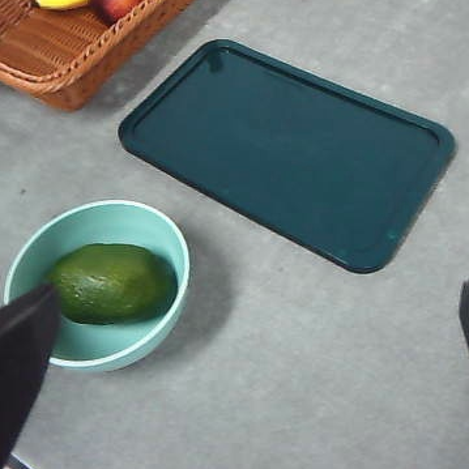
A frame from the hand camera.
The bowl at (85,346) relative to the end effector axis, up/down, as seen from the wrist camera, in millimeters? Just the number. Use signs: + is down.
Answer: +192
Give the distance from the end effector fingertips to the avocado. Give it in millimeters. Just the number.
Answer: 290
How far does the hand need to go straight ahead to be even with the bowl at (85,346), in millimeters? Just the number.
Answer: 224
